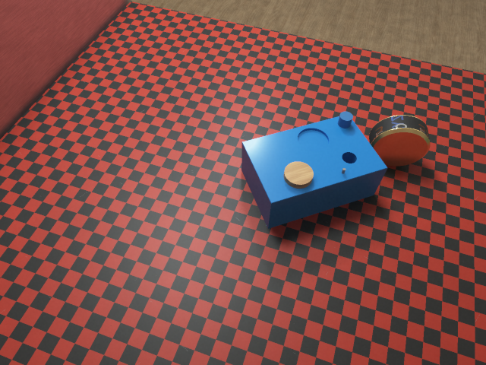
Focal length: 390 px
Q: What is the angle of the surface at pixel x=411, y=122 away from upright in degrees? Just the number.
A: 84
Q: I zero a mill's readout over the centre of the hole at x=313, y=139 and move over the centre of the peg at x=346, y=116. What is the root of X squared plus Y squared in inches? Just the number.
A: 2
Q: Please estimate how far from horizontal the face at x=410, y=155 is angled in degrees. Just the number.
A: 90
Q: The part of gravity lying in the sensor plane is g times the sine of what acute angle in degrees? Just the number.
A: 36
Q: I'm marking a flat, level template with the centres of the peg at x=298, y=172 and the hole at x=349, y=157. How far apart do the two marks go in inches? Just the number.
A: 3
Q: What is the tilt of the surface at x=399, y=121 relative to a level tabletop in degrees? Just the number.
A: 16
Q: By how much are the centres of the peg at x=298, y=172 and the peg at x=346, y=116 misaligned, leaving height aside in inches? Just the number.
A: 5
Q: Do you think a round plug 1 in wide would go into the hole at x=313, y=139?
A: Yep.
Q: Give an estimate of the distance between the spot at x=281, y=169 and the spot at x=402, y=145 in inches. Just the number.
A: 8
